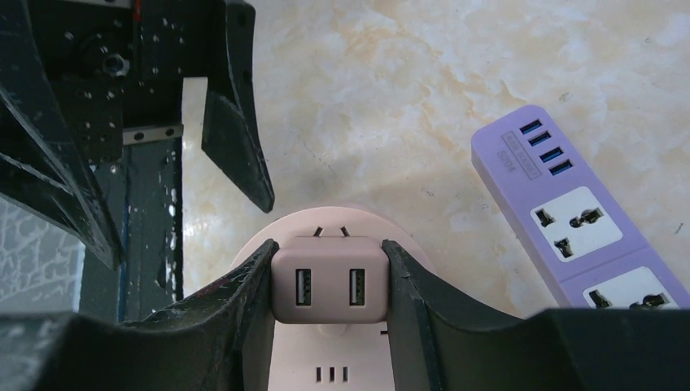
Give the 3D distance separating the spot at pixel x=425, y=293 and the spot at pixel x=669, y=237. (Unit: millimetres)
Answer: They're about 201 mm apart.
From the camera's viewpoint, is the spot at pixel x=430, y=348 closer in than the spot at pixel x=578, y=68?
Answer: yes
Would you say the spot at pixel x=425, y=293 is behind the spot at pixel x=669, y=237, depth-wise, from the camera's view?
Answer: no
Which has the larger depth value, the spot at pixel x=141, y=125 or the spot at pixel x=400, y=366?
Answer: My answer is the spot at pixel x=141, y=125.
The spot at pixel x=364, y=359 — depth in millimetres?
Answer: It's 160 mm away.
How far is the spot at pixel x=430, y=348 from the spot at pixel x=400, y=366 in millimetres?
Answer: About 40 mm.
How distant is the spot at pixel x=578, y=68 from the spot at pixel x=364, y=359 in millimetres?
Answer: ~242 mm
